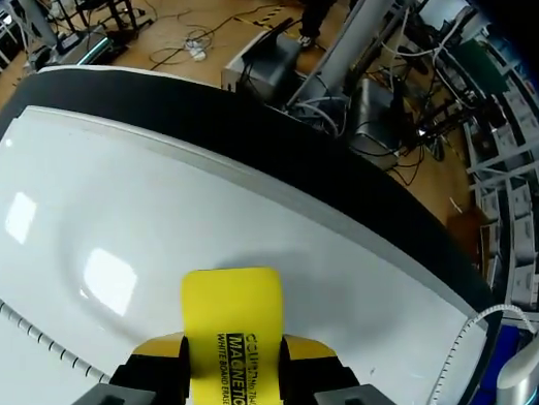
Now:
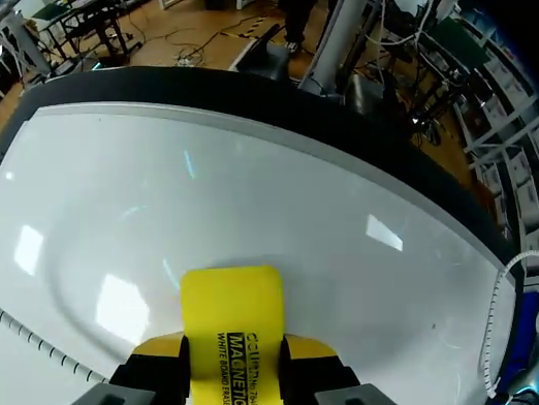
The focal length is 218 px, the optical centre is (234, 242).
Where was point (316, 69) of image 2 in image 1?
[324, 69]
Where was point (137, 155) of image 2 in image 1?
[111, 182]
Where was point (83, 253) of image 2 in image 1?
[65, 267]
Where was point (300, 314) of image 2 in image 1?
hidden
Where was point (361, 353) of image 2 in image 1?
hidden
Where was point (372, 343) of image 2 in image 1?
hidden
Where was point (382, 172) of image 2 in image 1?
[347, 216]
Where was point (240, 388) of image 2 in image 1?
moved
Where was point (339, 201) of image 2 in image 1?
[290, 247]
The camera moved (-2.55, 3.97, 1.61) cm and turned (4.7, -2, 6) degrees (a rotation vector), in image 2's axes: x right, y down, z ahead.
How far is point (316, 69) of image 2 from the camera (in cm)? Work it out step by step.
Same point in image 1: (324, 69)
Lens distortion: too large to triangulate
Estimated depth ≈ 65.1 cm
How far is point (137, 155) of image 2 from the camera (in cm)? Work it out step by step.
Same point in image 1: (111, 182)
Lens distortion: too large to triangulate
Estimated depth ≈ 14.3 cm
